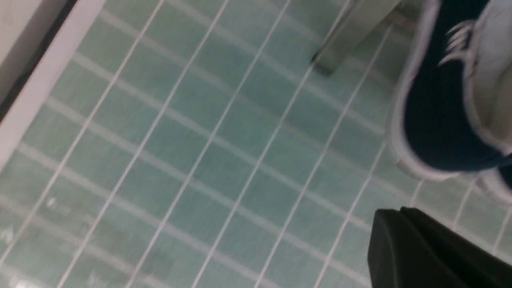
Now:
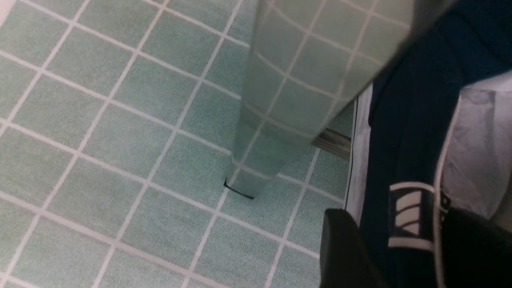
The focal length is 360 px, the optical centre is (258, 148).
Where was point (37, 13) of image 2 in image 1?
out of view
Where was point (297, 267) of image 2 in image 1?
[353, 127]
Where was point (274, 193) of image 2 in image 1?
[342, 75]
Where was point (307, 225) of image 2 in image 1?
[363, 100]
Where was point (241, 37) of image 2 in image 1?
out of view
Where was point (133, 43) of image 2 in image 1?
out of view
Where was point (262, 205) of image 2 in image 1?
[333, 83]
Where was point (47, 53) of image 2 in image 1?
out of view
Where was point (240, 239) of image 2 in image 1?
[316, 104]
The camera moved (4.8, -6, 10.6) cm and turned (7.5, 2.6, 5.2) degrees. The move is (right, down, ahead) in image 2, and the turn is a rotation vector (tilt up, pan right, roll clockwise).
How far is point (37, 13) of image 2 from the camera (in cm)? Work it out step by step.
Match in image 1: out of view, so can't triangulate
Estimated depth ≈ 25.4 cm
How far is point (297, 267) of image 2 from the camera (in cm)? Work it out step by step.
Match in image 1: (353, 127)
Lens distortion: small
Without the rotation = (353, 127) rotated by (-7.5, -2.6, -5.2) degrees = (336, 166)
Shift in y = 166 - 267 = -101 px
Pixels from centre = 166 - 148 = 18 px
Depth = (focal length · move down - pixels from centre · move ahead) / shift = (360 · (-6) - 18 · 10.6) / (-101) = (-2160 - 190.8) / (-101) = -2350.8 / (-101) = 23.3 cm
